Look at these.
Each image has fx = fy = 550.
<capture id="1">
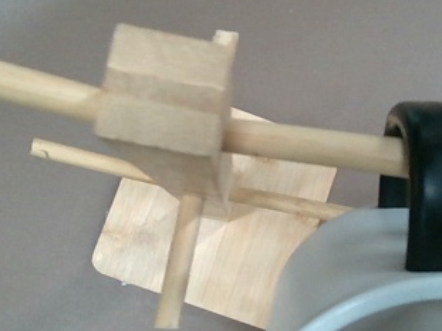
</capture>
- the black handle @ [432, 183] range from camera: 11.6 cm
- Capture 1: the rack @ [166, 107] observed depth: 15.4 cm
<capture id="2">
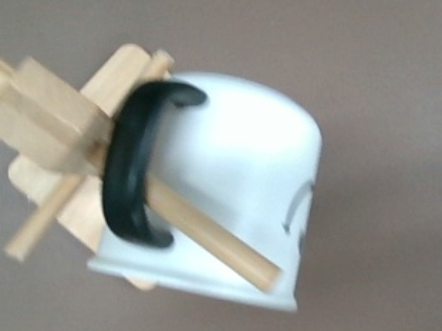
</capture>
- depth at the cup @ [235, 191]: 21.6 cm
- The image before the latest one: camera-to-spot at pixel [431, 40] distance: 47.8 cm
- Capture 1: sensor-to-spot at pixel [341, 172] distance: 45.9 cm
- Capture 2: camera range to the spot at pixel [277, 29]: 52.3 cm
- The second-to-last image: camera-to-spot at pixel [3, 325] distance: 44.5 cm
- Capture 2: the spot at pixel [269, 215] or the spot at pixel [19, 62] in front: The spot at pixel [269, 215]
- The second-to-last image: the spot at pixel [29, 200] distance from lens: 46.3 cm
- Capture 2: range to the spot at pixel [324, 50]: 52.4 cm
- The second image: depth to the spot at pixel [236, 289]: 21.3 cm
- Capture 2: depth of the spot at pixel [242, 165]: 21.9 cm
